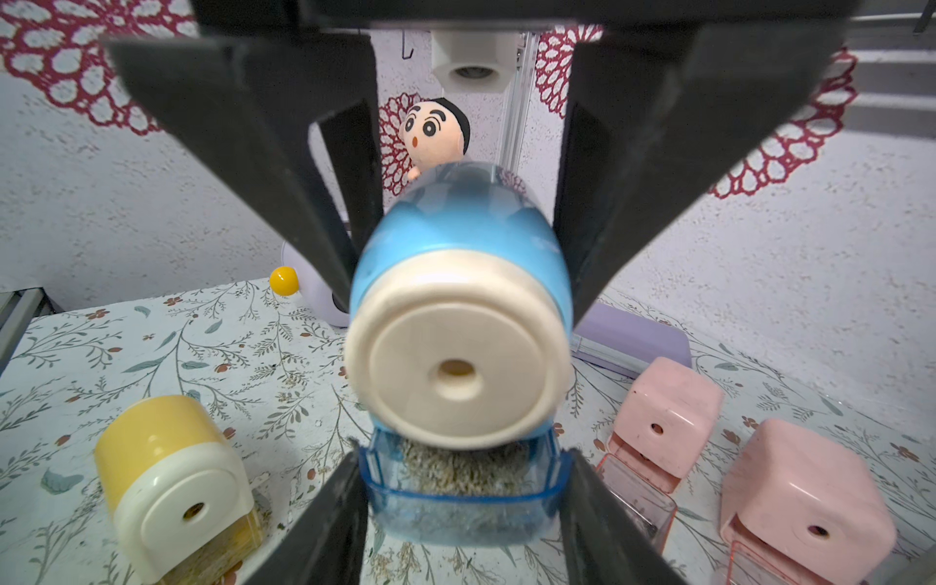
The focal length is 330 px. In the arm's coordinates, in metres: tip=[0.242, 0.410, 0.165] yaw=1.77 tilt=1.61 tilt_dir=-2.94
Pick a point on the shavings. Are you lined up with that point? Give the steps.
Shavings: at (455, 467)
Spot straight below the gripper: (466, 473)
Offset right in the picture ~ -0.004 m
Offset up in the picture ~ -0.007 m
Picture right, in the arm's axes = (cos(yaw), sin(yaw)) = (cos(1.77), sin(1.77)) = (-0.198, 0.980)
Picture up, in the arm's axes = (-sin(yaw), cos(yaw)) = (-0.980, -0.198)
Move = offset right * picture right + offset up * picture up = -0.004 * (-0.198, 0.980) + (-0.007) * (-0.980, -0.198) = (0.008, -0.003) m
Goal = tip + move = (0.242, 0.410) + (0.008, -0.003) = (0.250, 0.407) m
Distance to move = sqrt(0.008**2 + (-0.003)**2) = 0.009 m
Lined up (within 0.02 m)? 0.009 < 0.02, so yes
